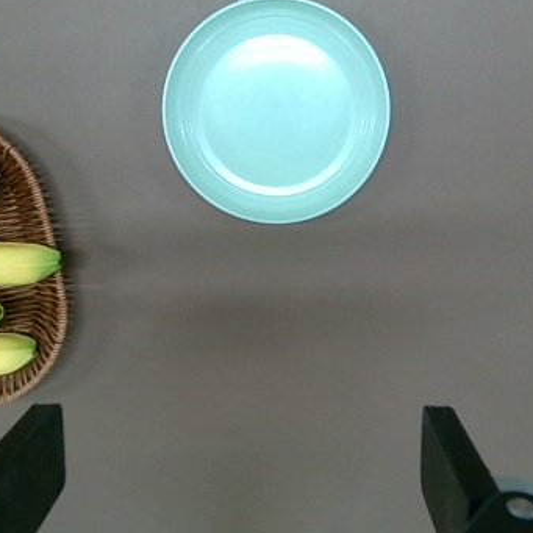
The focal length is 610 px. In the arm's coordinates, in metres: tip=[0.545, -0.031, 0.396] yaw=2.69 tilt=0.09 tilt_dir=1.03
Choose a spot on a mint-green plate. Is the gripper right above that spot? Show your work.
Mint-green plate: at (274, 108)
Where the gripper would land: (275, 181)
Gap right in the image ≈ 0.001 m
Gap up in the image ≈ 0.065 m
Image right, in the arm's axes = (cos(yaw), sin(yaw)) = (cos(2.69), sin(2.69)) = (-0.900, 0.436)
Image up, in the arm's axes = (-sin(yaw), cos(yaw)) = (-0.436, -0.900)
Move = gap right × image right + gap up × image up = 0.001 × (-0.900, 0.436) + 0.065 × (-0.436, -0.900) = (-0.029, -0.058) m
Goal = tip + move = (0.545, -0.031) + (-0.029, -0.058) = (0.516, -0.089) m
Distance to move = √((-0.029)² + (-0.058)²) = 0.065 m
Lined up (within 0.02 m)? 0.065 ≥ 0.02, so no
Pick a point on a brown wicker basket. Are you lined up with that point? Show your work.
Brown wicker basket: at (28, 224)
Where the gripper would land: (275, 181)
Gap right in the image ≈ -0.222 m
Gap up in the image ≈ -0.032 m
Image right, in the arm's axes = (cos(yaw), sin(yaw)) = (cos(2.69), sin(2.69)) = (-0.900, 0.436)
Image up, in the arm's axes = (-sin(yaw), cos(yaw)) = (-0.436, -0.900)
Move = gap right × image right + gap up × image up = -0.222 × (-0.900, 0.436) + (-0.032) × (-0.436, -0.900) = (0.214, -0.068) m
Goal = tip + move = (0.545, -0.031) + (0.214, -0.068) = (0.759, -0.099) m
Distance to move = √(0.214² + (-0.068)²) = 0.225 m
Lined up (within 0.02 m)? 0.225 ≥ 0.02, so no
